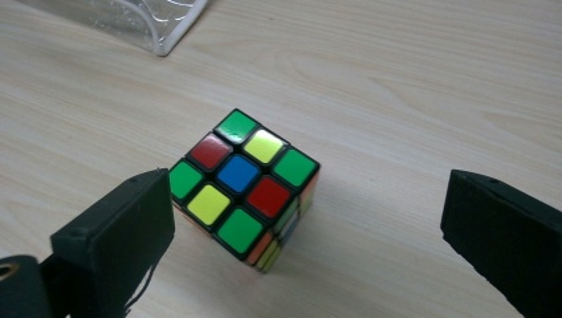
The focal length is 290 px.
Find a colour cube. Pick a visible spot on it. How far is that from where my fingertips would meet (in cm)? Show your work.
Where the fingertips would meet: pixel (303, 175), depth: about 11.2 cm
Colour cube: pixel (244, 176), depth: about 13.1 cm
Ahead = object depth - fingertip depth = 13.1 - 11.2 = 1.9 cm
Right of the fingertips: about -2.5 cm
Down from the fingertips: about 0.2 cm
Straight-line distance = sqrt(ahead^2 + right^2 + down^2) = sqrt(1.9^2 + (-2.5)^2 + 0.2^2) = 3.1 cm
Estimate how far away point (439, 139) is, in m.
0.202
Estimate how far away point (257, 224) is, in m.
0.121
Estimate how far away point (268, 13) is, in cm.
27.5
